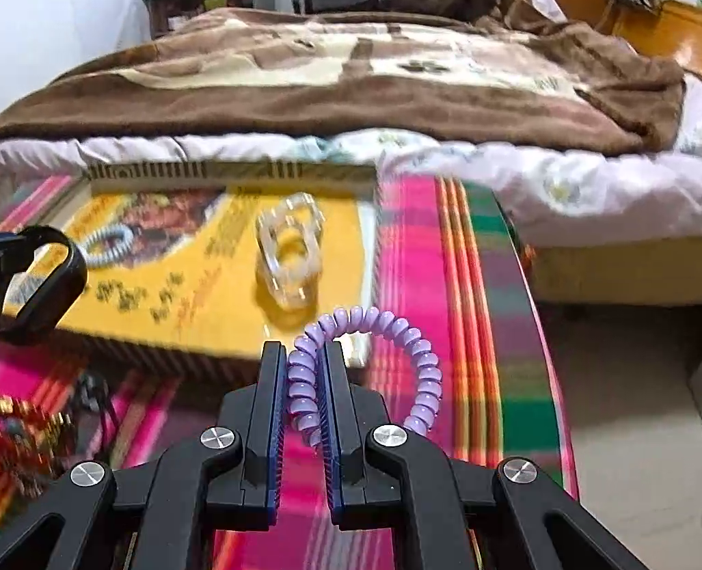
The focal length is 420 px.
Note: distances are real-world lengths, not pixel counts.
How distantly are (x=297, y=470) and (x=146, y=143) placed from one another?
61.0 cm

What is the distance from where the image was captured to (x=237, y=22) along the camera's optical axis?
1.431m

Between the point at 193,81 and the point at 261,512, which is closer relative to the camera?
the point at 261,512

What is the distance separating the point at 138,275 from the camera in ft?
1.004

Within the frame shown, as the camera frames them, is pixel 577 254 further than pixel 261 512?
Yes

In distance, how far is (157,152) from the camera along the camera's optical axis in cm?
60.4

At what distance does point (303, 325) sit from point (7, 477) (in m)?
0.223

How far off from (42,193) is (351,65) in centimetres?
79.9

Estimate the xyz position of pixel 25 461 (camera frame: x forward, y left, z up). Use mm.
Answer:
(172, 181, -108)

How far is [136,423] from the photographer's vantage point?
0.218 meters

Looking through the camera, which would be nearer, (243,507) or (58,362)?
(243,507)

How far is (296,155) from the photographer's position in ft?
1.934

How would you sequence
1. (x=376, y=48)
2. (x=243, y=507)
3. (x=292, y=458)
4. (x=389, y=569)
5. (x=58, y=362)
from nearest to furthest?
(x=243, y=507) → (x=389, y=569) → (x=292, y=458) → (x=58, y=362) → (x=376, y=48)

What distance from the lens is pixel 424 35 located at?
4.476 feet

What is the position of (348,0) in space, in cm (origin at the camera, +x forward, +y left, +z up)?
(215.8, -3.4, 173.3)

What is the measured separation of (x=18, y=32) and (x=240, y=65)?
1179 millimetres

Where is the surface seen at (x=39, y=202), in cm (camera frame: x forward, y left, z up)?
(40.1, 37.6, 9.4)

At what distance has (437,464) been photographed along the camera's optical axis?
0.075m

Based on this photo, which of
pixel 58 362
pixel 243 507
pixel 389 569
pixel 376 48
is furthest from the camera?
pixel 376 48

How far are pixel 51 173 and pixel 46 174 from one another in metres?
0.012

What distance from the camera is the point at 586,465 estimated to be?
2.111 ft

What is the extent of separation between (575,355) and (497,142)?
0.498 metres

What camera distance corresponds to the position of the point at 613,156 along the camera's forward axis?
0.647 m
